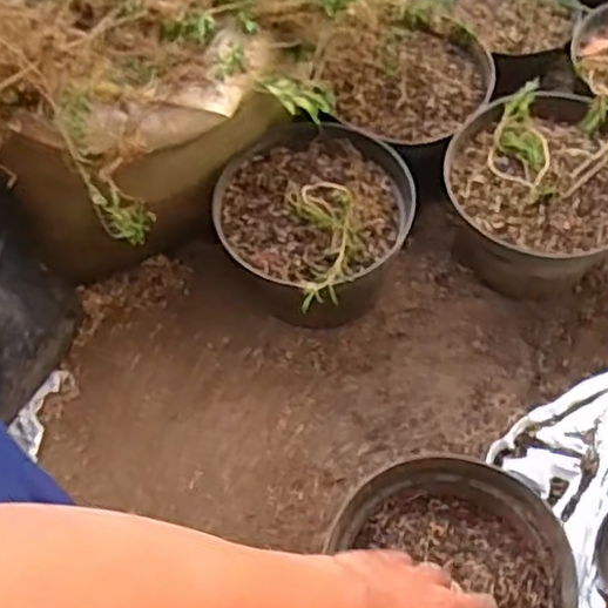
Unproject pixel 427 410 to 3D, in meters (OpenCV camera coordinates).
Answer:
(0.115, 0.098, 0.724)

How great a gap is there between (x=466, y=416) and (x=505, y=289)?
0.462 ft

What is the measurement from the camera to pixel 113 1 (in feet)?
2.12

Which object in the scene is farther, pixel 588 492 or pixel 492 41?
pixel 492 41

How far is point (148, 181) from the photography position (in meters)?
0.68

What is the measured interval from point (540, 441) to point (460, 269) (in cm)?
21.0

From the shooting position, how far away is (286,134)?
2.473 ft

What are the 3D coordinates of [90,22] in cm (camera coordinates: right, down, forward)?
(-16.2, -21.3, 63.5)

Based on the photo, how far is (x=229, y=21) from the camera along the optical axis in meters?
0.65

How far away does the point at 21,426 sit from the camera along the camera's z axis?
0.73 meters

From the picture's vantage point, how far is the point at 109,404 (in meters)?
0.75

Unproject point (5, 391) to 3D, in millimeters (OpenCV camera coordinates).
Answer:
(-261, 78, 706)

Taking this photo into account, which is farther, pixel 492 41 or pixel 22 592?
pixel 492 41

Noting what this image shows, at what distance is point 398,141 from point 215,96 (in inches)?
7.33

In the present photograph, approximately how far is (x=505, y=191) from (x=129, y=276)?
38.3cm

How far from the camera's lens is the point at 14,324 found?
703mm

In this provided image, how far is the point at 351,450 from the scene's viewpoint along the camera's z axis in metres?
0.71

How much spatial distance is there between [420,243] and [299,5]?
272 millimetres

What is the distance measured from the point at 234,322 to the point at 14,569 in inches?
22.19

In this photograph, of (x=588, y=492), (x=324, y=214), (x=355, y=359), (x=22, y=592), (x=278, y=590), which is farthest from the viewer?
(x=355, y=359)

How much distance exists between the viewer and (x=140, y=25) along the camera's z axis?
2.100 ft

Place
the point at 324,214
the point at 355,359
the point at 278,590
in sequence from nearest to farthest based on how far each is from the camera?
the point at 278,590 < the point at 324,214 < the point at 355,359
